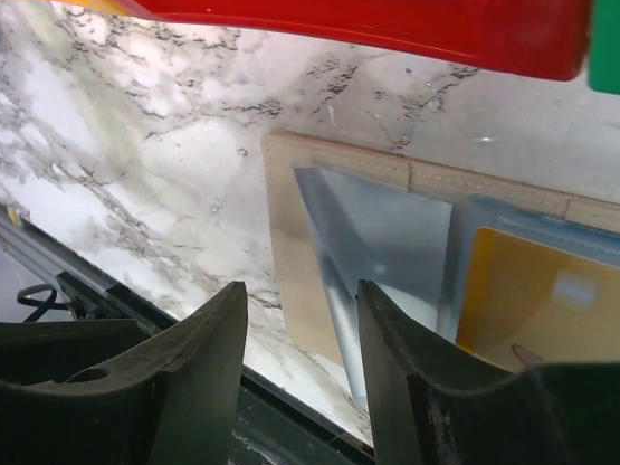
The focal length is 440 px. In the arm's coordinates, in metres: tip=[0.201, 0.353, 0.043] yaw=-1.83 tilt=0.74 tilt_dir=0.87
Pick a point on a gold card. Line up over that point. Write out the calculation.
Gold card: pixel (541, 302)
Going straight down, the gripper lands at: (344, 255)
Gap right in the picture ~ 0.068 m
Gap up in the picture ~ 0.019 m (measured parallel to the ground, though from here the point appears below the landing spot)
Picture right, in the arm's axes = (cos(yaw), sin(yaw)) = (cos(-1.83), sin(-1.83)) = (-0.256, -0.967)
Picture up, in the arm's axes = (-sin(yaw), cos(yaw)) = (0.967, -0.256)
Move = gap right * picture right + gap up * picture up = 0.068 * (-0.256, -0.967) + 0.019 * (0.967, -0.256) = (0.001, -0.071) m
Goal = tip + move = (0.201, 0.353) + (0.001, -0.071) = (0.202, 0.282) m
Distance to move = sqrt(0.001**2 + (-0.071)**2) = 0.071 m
Lined up to begin with (within 0.02 m)? 0.071 >= 0.02, so no
